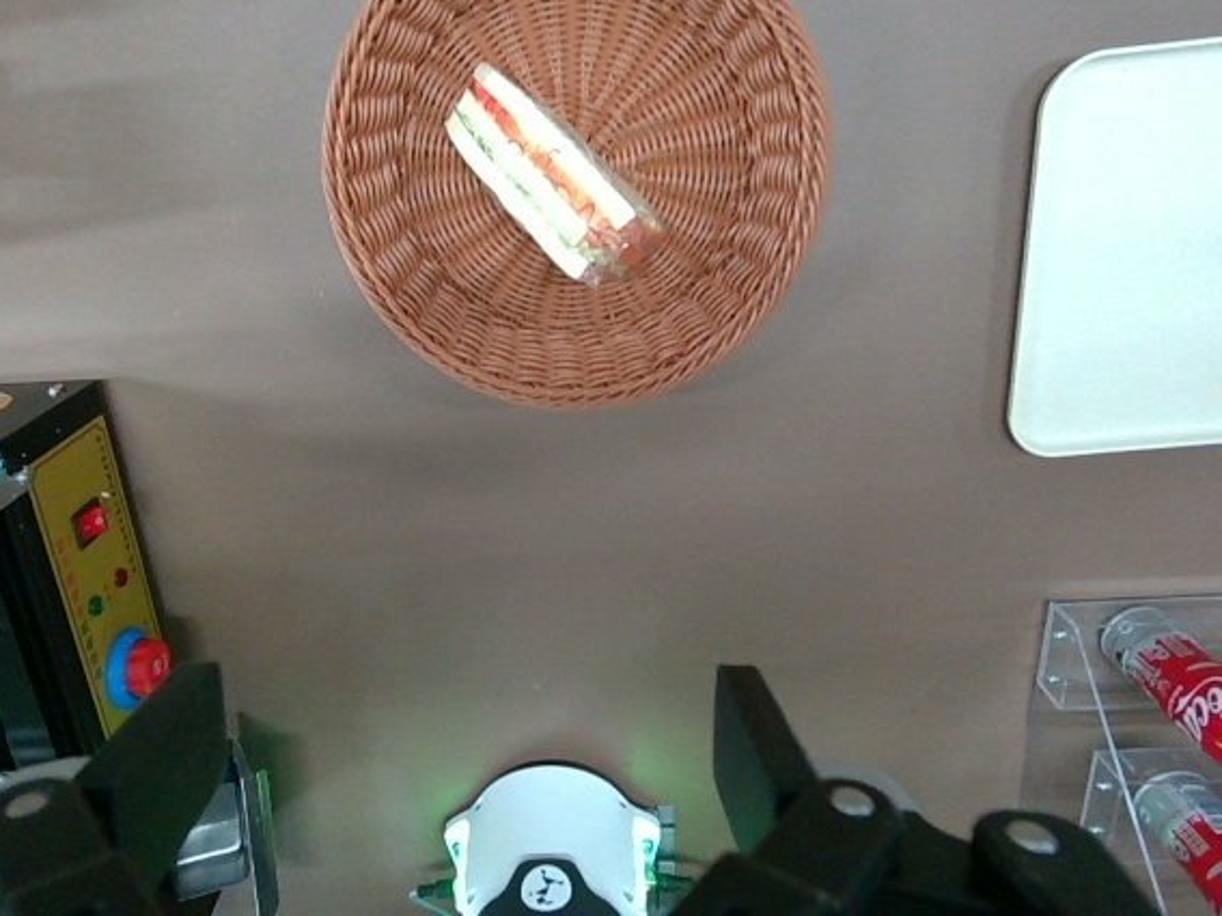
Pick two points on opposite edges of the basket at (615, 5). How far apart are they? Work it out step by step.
Physical span ≈ 28.8 cm
Opposite edges: (324, 144), (826, 144)
Span in pixels = 826 − 324 = 502 px
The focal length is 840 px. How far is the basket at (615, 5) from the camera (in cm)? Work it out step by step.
Distance = focal length × physical span / span in pixels = 840 × 28.8 / 502 = 48.2 cm
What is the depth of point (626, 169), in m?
0.520
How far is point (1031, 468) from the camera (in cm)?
60.1
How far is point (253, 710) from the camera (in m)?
0.707
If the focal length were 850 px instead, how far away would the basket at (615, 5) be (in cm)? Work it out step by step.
Distance = focal length × physical span / span in pixels = 850 × 28.8 / 502 = 48.8 cm
